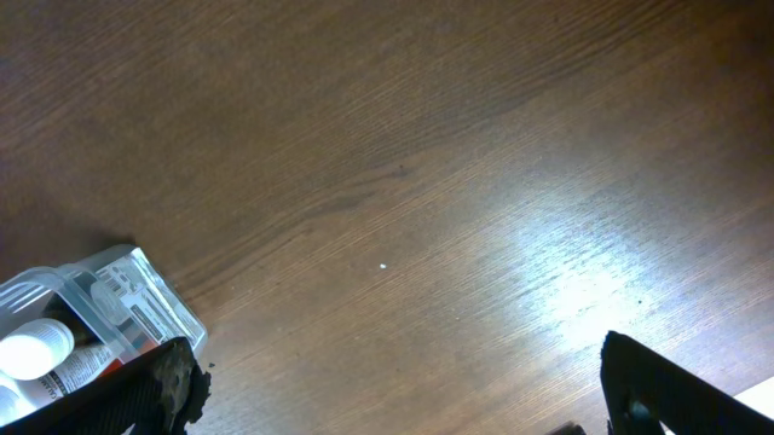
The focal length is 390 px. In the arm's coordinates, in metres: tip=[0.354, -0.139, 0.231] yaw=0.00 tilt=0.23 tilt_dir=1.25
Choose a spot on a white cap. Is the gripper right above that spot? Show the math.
White cap: at (36, 346)
Where the gripper would land: (363, 197)
Error right in the picture ≈ -0.186 m
Error up in the picture ≈ -0.066 m
Picture right, in the arm's axes = (cos(yaw), sin(yaw)) = (cos(0.00), sin(0.00)) = (1.000, 0.000)
Picture up, in the arm's axes = (-sin(yaw), cos(yaw)) = (0.000, 1.000)
Move = error right * picture right + error up * picture up = -0.186 * (1.000, 0.000) + (-0.066) * (0.000, 1.000) = (-0.186, -0.066) m
New position = tip + move = (0.354, -0.139) + (-0.186, -0.066) = (0.168, -0.205) m
Length of the move = sqrt((-0.186)^2 + (-0.066)^2) = 0.197 m
Lined up (within 0.02 m)? 0.197 >= 0.02, so no
